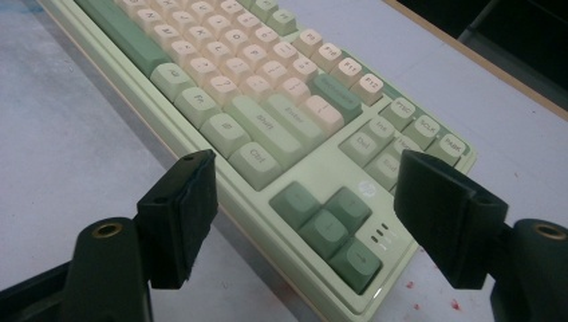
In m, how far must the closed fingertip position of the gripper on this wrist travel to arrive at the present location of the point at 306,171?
0.043

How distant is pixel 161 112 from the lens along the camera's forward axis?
6.17 inches

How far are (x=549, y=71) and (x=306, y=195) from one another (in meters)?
1.664

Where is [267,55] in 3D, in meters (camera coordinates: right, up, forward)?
(-0.011, 0.072, 0.199)

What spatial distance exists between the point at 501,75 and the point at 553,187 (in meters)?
0.221

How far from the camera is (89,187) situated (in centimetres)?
14.2

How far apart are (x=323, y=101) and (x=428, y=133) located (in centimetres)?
6.8

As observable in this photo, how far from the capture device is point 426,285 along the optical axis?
0.162m

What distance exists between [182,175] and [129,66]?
4.89 inches

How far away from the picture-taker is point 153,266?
0.069 m

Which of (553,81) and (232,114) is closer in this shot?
(232,114)

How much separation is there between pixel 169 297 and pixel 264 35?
0.169 m

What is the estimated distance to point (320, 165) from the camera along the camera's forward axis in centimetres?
15.9

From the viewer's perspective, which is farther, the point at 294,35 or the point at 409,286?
the point at 294,35

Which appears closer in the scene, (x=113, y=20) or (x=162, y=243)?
(x=162, y=243)

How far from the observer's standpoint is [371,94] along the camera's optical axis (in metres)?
0.193

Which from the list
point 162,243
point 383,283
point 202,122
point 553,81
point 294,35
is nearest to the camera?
point 162,243

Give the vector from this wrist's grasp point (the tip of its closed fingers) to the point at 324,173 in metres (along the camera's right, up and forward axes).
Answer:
(0.013, 0.000, 0.045)

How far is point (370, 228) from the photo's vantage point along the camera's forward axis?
0.474 feet

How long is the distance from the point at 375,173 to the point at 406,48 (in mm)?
240

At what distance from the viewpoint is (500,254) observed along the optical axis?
0.064m

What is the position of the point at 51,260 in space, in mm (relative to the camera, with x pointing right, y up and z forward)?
(-96, -42, 120)

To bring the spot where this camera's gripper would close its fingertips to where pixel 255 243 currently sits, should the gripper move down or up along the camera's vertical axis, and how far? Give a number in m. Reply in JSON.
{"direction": "down", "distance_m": 0.034}

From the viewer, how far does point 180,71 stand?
6.55 inches

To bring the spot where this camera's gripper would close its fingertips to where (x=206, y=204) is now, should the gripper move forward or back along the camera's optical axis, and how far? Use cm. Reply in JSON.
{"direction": "back", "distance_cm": 2.4}

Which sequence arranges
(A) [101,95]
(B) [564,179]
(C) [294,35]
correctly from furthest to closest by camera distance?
(B) [564,179]
(C) [294,35]
(A) [101,95]

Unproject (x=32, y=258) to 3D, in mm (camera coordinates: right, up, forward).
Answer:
(-103, -40, 119)
